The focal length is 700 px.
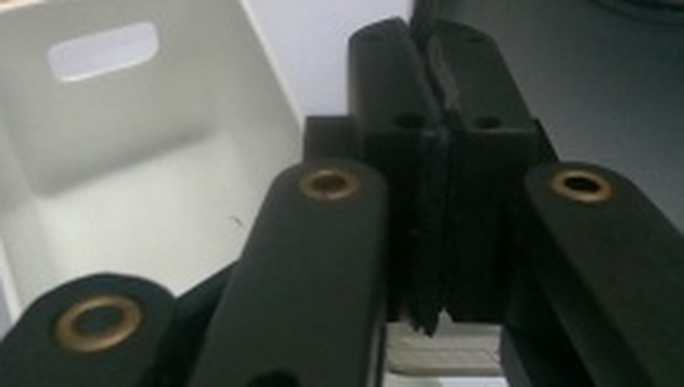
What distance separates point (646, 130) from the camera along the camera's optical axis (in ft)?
0.493

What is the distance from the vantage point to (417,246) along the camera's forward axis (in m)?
0.090

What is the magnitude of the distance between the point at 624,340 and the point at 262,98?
0.211 metres

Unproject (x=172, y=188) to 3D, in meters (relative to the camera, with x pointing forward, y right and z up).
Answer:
(0.307, -0.073, 0.003)

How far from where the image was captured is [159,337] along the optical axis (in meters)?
0.063

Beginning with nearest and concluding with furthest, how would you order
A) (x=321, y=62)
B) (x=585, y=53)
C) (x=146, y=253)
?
(x=585, y=53) → (x=146, y=253) → (x=321, y=62)

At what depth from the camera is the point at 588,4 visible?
4.89 inches

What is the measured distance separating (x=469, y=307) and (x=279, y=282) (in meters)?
0.034

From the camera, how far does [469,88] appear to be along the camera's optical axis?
0.304ft

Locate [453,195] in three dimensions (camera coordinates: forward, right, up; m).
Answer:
(0.086, 0.014, 0.000)

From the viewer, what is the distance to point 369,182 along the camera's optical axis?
7.9cm

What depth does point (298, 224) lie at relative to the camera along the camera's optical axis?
7.3 centimetres

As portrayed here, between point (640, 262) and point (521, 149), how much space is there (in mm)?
22

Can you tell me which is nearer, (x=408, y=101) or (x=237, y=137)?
(x=408, y=101)

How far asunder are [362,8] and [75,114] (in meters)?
0.164

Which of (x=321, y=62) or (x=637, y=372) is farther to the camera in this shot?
(x=321, y=62)

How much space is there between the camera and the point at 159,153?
313 millimetres

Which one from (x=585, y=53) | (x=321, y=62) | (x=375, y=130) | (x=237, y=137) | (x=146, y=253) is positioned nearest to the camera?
(x=375, y=130)

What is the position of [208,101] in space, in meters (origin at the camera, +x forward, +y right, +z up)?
(0.305, -0.058, 0.040)

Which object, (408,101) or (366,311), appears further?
(408,101)

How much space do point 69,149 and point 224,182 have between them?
65mm

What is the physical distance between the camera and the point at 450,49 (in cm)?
10.4
